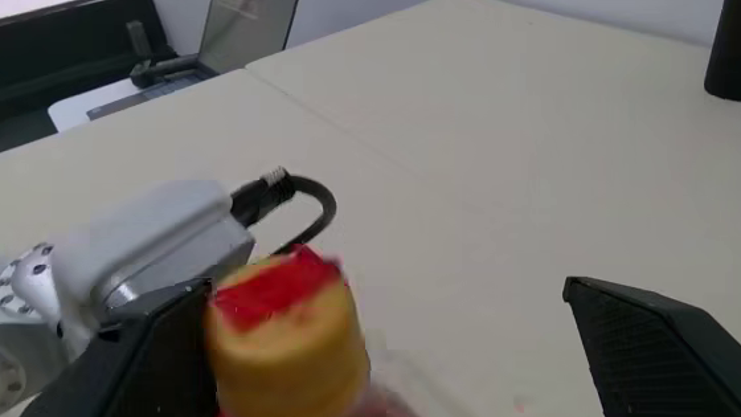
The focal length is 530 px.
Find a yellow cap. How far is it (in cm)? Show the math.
Position in the image: (293, 370)
Edges: (211, 364), (359, 328)
Size in pixels = sqrt((359 - 211)**2 + (364 - 328)**2) = 152 px
Real size ~ 2.6 cm
Depth = focal length * real size / size in pixels = 530 * 2.6 / 152 = 9.1 cm
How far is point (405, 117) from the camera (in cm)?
54.4
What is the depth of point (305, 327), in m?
0.088
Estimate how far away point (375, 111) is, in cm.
56.1
